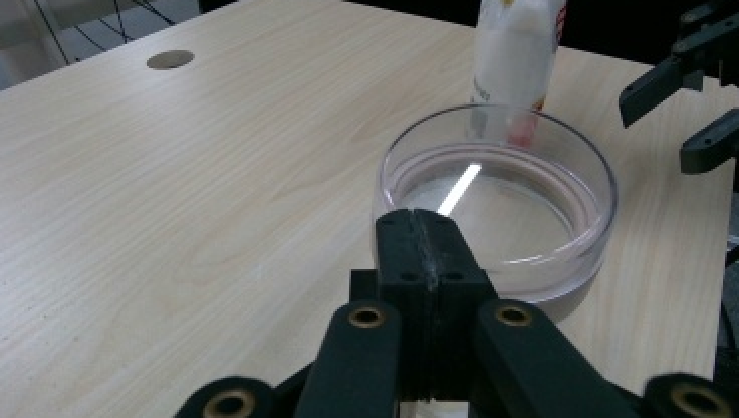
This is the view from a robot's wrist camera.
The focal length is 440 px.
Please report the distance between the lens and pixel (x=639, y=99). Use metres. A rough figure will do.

0.27 m.

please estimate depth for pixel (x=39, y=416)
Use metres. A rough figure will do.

It's about 0.19 m away.

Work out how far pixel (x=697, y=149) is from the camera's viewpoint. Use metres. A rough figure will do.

About 0.22 m.

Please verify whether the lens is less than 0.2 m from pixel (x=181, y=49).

No

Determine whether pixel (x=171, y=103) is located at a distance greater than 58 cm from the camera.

No

